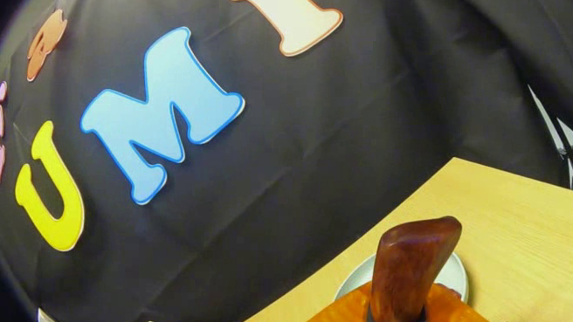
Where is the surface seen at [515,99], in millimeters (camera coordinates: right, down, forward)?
(481, -162, 446)

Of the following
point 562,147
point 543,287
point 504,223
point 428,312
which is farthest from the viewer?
point 562,147

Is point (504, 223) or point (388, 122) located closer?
point (504, 223)

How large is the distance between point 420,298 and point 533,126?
63.6 cm

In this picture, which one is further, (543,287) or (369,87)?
(369,87)

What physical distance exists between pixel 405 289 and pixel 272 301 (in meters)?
0.61

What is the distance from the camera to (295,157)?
569 mm

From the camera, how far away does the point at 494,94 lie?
465mm

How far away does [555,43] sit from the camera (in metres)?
0.31

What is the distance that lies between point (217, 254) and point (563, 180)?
2.912 feet

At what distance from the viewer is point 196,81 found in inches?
22.40

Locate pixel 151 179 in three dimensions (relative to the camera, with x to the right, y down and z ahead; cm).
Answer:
(-31.0, 4.2, 57.7)

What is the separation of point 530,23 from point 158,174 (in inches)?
33.37

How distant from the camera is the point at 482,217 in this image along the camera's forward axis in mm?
292

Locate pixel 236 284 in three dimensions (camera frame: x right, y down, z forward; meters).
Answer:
(-0.139, 0.309, 0.591)

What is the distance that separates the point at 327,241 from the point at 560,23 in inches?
28.20

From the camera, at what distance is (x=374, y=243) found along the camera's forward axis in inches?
17.29

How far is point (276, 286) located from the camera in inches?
23.24

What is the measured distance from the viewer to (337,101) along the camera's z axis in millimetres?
554

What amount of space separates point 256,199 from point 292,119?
19.7cm

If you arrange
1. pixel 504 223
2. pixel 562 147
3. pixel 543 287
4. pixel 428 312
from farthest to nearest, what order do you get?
1. pixel 562 147
2. pixel 504 223
3. pixel 543 287
4. pixel 428 312

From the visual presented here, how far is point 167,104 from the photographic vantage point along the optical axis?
57.1cm
